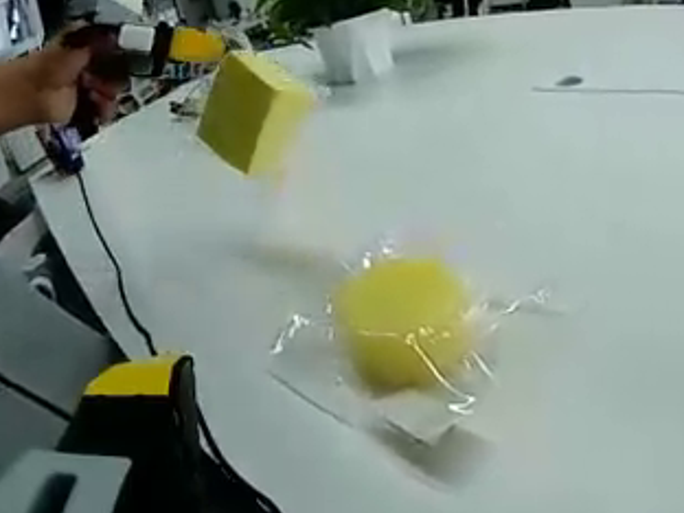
How much distance separates the camera from the square yellow silicone block seen at column 255, row 112, in mm? Format: JSON
Answer:
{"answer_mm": 341}
For the log: distance between the square yellow silicone block seen at column 255, row 112 and the round yellow silicone block seen at column 404, row 316, in mm? Format: JSON
Answer:
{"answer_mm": 195}
From where this photo was taken, how far away is the spot at column 463, row 209, in mm? Format: JSON
Answer:
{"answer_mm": 390}
Please verify whether the lens is less than 400 mm from the round yellow silicone block seen at column 404, row 316. Format: JSON
Answer:
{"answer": true}
distance camera the spot at column 272, row 391
Report lengths in mm. Format: JSON
Answer:
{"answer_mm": 287}
camera to the spot at column 413, row 194 distance pls
Report lengths in mm. Format: JSON
Answer:
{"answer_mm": 443}
